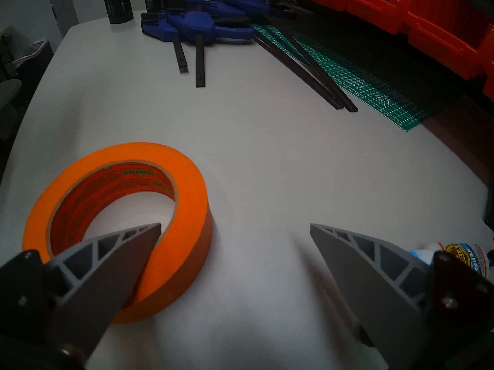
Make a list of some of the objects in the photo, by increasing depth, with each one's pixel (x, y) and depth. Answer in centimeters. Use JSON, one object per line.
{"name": "orange tape roll", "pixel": [60, 219], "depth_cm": 11.4}
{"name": "green cutting mat", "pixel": [407, 112], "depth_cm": 25.8}

